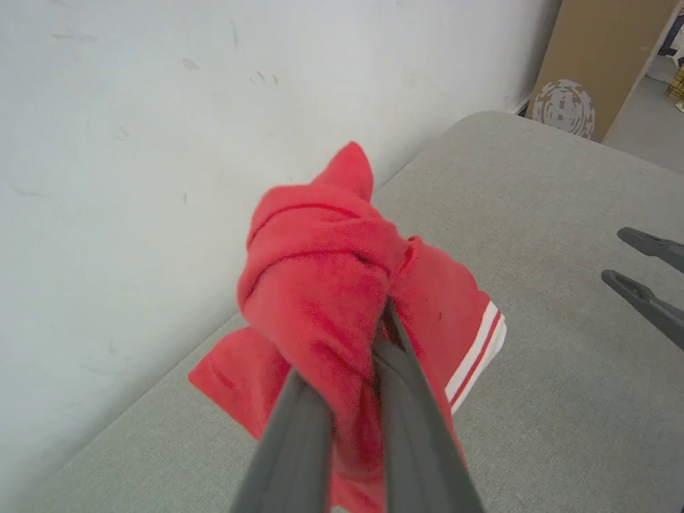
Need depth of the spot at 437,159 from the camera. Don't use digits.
Six hundred forty-three millimetres.

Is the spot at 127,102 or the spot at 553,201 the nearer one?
The spot at 127,102.

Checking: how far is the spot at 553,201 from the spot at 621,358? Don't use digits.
Two hundred sixty-two millimetres.

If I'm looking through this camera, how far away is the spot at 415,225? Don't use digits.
Five hundred thirty-eight millimetres.

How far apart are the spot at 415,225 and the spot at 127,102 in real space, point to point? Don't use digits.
Three hundred eighty-six millimetres.

